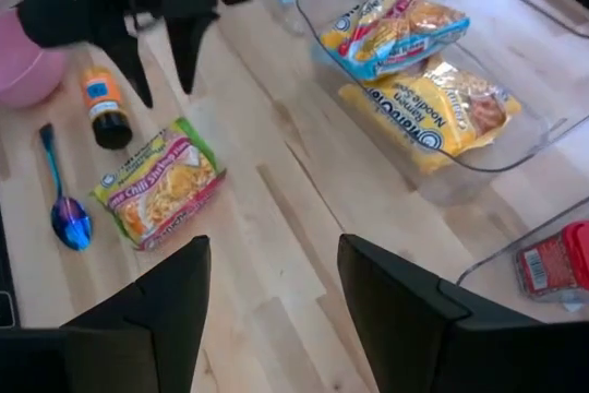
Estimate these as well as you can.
Horizontally in the camera view, the space between the red lid and the packet at x=161, y=186 lies on which side of the packet at x=161, y=186, left or right? Answer: right
Someone faces the lens and wants the packet at x=161, y=186. Starting from the red lid, which way should they reach, their right or left? Answer: right
If the packet at x=161, y=186 were put where the dark spice jar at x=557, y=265 is and the dark spice jar where the packet at x=161, y=186 is, would the dark spice jar be moving away from the camera? Answer: yes
A person stands in front of the camera, facing it. Which of their hands, left or right, is nearer to the dark spice jar? Answer: left
